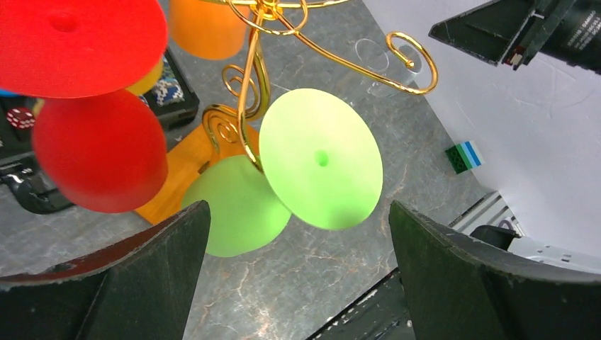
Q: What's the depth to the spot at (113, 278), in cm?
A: Approx. 7.2 cm
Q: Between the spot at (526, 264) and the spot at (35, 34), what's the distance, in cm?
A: Approx. 17.3 cm
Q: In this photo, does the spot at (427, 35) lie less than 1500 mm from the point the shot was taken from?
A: Yes
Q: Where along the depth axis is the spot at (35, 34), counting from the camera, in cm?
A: Approx. 11.0 cm
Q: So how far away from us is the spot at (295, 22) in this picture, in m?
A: Approx. 0.679 m
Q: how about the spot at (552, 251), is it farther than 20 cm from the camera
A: Yes
